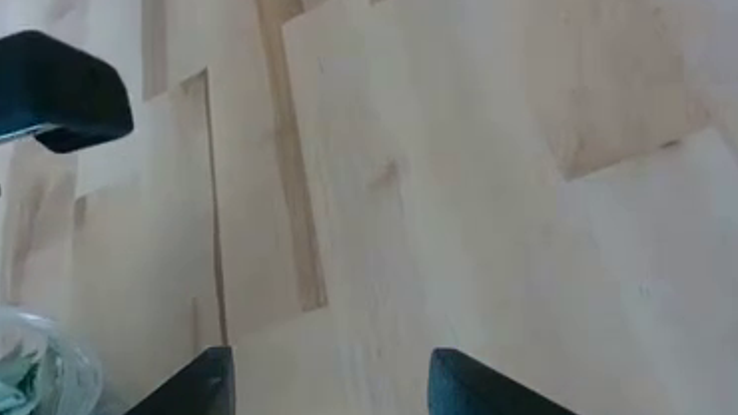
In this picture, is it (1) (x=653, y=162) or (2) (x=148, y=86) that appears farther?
(2) (x=148, y=86)

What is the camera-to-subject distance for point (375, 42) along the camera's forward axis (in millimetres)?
285

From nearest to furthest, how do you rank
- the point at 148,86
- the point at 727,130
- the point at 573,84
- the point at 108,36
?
the point at 727,130 < the point at 573,84 < the point at 148,86 < the point at 108,36

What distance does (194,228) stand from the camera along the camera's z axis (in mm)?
275

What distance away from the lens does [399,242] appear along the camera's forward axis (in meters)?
0.230

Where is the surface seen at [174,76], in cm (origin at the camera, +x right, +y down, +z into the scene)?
(-10.2, -6.9, 33.5)

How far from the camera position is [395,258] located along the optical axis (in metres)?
0.227

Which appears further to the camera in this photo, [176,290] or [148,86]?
[148,86]

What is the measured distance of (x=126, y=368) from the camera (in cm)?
25.1

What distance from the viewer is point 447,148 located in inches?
9.53

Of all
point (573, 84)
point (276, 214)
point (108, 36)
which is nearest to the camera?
point (573, 84)

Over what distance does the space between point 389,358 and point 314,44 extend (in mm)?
156

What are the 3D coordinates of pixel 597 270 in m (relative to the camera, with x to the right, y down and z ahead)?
(0.066, 0.019, 0.199)

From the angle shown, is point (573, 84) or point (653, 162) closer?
point (653, 162)

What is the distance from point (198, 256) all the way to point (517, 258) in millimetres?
130

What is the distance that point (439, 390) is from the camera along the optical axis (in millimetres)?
100

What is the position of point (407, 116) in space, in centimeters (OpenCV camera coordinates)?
(1.4, -3.4, 25.7)

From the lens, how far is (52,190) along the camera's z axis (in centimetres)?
33.2

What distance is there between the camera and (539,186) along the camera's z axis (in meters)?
0.220

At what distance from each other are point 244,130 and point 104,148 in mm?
91

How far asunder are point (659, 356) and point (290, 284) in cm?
12.2

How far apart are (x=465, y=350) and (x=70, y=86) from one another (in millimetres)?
140

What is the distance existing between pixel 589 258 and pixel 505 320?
0.099 feet
